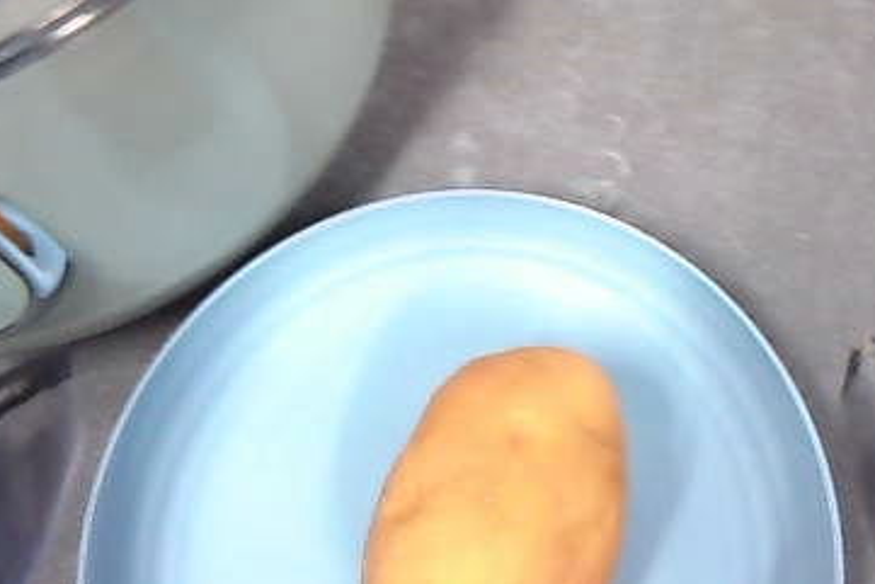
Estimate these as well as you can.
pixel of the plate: 250,464
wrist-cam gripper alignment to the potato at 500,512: 0.3in right, 3.7in down
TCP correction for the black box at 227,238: Black box not found
